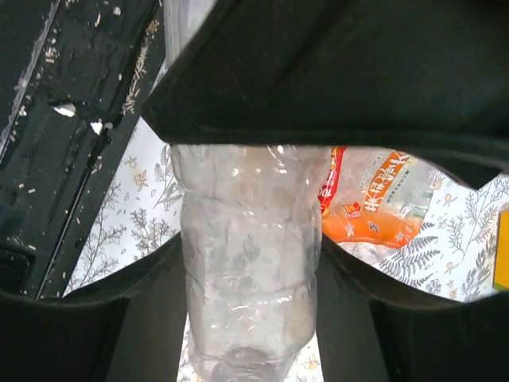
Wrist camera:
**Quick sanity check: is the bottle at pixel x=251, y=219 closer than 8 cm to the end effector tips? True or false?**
true

